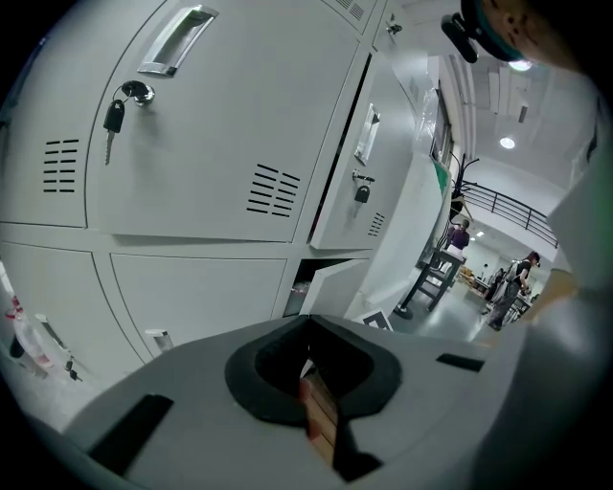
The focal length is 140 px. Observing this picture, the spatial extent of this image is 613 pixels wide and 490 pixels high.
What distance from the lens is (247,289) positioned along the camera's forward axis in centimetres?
22.9

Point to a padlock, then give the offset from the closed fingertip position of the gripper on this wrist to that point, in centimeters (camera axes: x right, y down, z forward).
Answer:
(362, 192), offset (7.6, -13.3, 9.9)

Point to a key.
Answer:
(113, 117)

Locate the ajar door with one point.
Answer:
(335, 286)

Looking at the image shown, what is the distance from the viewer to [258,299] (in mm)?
251

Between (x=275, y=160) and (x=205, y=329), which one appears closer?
(x=275, y=160)

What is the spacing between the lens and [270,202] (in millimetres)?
187

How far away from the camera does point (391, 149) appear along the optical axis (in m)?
0.27

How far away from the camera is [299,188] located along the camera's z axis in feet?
0.67

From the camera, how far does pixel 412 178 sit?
36.0 cm

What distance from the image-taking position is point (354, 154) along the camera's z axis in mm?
204

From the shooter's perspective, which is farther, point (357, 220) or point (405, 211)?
point (405, 211)

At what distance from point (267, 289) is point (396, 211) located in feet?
1.39

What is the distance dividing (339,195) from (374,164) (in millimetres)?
117

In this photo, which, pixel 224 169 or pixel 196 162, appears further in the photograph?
pixel 224 169

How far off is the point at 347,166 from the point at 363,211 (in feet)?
0.38

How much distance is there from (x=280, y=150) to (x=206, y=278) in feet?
0.66

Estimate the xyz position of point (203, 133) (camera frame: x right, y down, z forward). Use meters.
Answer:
(-0.106, -0.113, 0.106)

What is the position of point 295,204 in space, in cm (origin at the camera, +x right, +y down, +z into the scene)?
(-1.9, -6.0, 21.2)

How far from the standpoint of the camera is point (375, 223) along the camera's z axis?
35.7 cm
